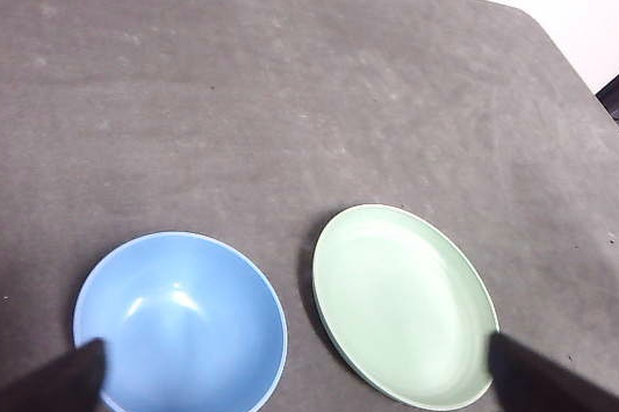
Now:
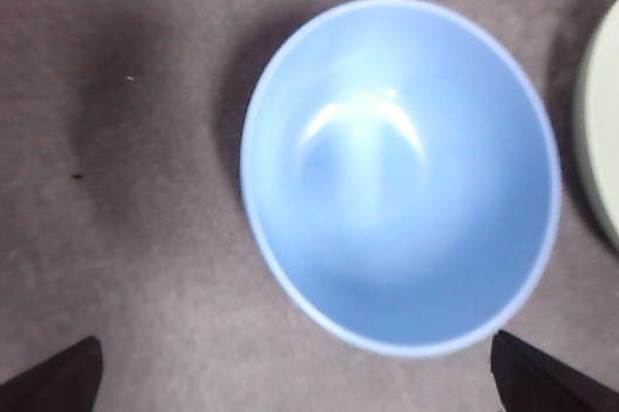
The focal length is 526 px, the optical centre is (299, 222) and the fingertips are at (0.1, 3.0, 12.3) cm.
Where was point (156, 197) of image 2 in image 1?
[20, 371]
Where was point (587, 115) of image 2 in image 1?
[317, 295]
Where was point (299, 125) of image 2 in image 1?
[120, 312]
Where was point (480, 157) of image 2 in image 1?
[244, 321]
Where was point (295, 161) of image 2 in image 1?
[119, 332]
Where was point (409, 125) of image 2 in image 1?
[197, 306]
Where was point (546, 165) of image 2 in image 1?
[280, 324]
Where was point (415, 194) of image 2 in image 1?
[205, 348]
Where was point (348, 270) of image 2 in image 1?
[162, 398]
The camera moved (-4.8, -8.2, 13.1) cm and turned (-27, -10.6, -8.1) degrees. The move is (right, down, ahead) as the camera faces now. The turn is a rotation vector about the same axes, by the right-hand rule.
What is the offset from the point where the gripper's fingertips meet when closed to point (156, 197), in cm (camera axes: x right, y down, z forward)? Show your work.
Match in image 1: (20, 371)
Lens distortion: small
Corrected for the turn = (20, 371) rotated by (27, 10.6, 8.1) degrees = (137, 85)
Shift in y = 85 - 197 = -112 px
Pixels from centre = 85 - 222 = -137 px
Depth = (focal length * move down - pixels from centre * move ahead) / shift = (526 * (-8.2) - (-137) * 13.1) / (-112) = (-4313.2 - (-1794.7)) / (-112) = -2518.5 / (-112) = 22.5 cm
Right of the camera = (x - centre x) * depth / focal length = (156 - 299) * 22.5 / 526 = -6.1 cm
Down from the camera = (y - centre y) * depth / focal length = (197 - 222) * 22.5 / 526 = -1.1 cm
From the fingertips = (right, down, depth) - fingertips = (-6.1, -1.1, 22.5) - (0.1, 3.0, 12.3) = (-6.2, -4.1, 10.2) cm
Between the fingers? no
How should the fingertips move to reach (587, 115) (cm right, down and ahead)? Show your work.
Match in image 1: (317, 295)
Lens distortion: small
Corrected for the turn = (317, 295) rotated by (27, 10.6, 8.1) degrees = (428, 48)
Shift in x = 428 - 587 = -159 px
Pixels from centre = 428 - 299 = 129 px
Depth = (focal length * move right - pixels from centre * move ahead) / shift = (526 * (-4.8) - 129 * 13.1) / (-159) = (-2524.8 - 1689.9) / (-159) = -4214.7 / (-159) = 26.5 cm
Right of the camera = (x - centre x) * depth / focal length = (587 - 299) * 26.5 / 526 = 14.5 cm
Down from the camera = (y - centre y) * depth / focal length = (115 - 222) * 26.5 / 526 = -5.4 cm
From the fingertips = (right, down, depth) - fingertips = (14.5, -5.4, 26.5) - (0.1, 3.0, 12.3) = (14.4, -8.4, 14.2) cm
Between the fingers? no
